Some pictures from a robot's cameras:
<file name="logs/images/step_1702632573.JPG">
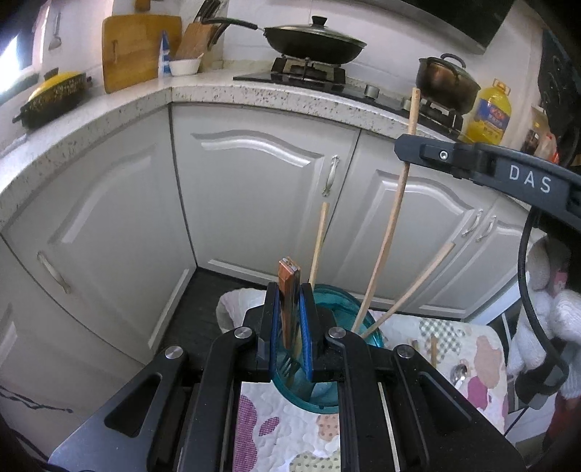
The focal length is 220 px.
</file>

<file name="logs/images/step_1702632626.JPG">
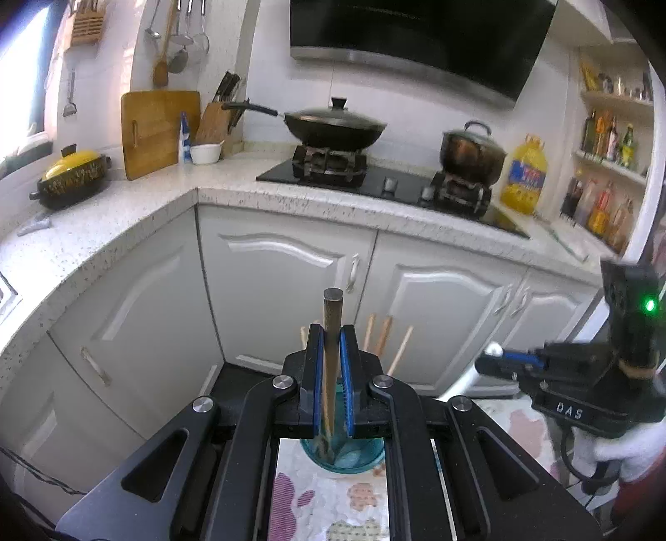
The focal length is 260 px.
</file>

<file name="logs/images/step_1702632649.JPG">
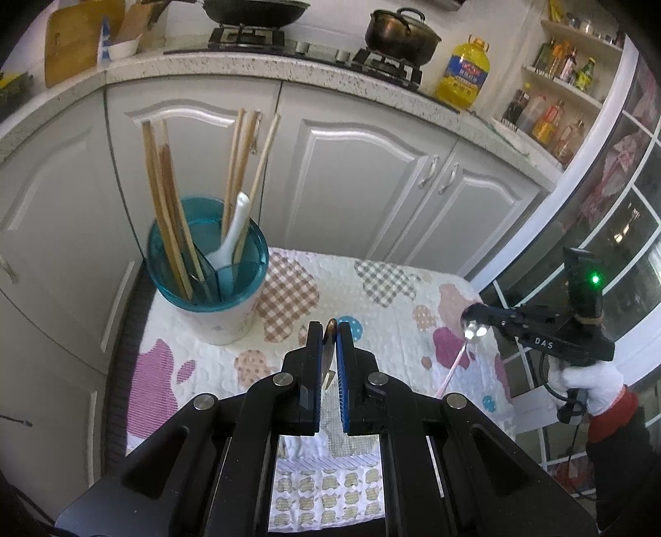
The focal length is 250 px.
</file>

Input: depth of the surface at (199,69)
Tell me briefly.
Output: Roughly 33.5 cm from the viewpoint.
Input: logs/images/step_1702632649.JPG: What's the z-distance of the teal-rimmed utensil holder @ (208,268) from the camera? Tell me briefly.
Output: Its depth is about 26.2 cm.
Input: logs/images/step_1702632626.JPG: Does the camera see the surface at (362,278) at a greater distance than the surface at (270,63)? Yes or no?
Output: no
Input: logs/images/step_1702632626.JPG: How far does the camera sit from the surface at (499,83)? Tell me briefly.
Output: Maybe 59.8 cm.
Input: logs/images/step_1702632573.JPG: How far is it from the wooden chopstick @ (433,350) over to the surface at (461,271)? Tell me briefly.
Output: That's roughly 49.6 cm.
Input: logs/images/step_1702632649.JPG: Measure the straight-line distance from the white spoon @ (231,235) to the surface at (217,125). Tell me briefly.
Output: Around 39.1 cm.
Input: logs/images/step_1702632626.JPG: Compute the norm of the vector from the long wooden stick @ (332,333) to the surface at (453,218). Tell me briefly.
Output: About 54.8 cm.
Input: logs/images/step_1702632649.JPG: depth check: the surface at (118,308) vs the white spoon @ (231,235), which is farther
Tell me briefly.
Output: The surface at (118,308) is further.
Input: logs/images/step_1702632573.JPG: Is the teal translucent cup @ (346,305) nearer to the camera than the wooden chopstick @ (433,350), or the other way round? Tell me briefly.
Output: Closer: the teal translucent cup
